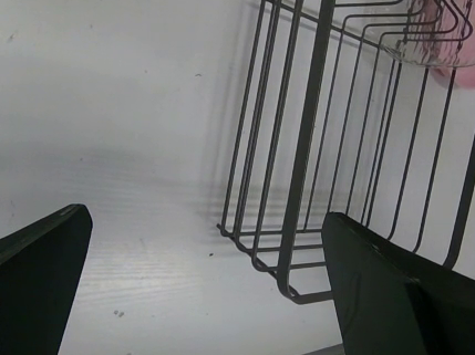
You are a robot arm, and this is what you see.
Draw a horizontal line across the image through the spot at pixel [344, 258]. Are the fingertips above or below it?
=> above
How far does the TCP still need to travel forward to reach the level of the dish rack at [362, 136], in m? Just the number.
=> 0.253
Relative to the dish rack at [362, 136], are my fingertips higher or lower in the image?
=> lower
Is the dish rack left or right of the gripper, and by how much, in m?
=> right by 0.160
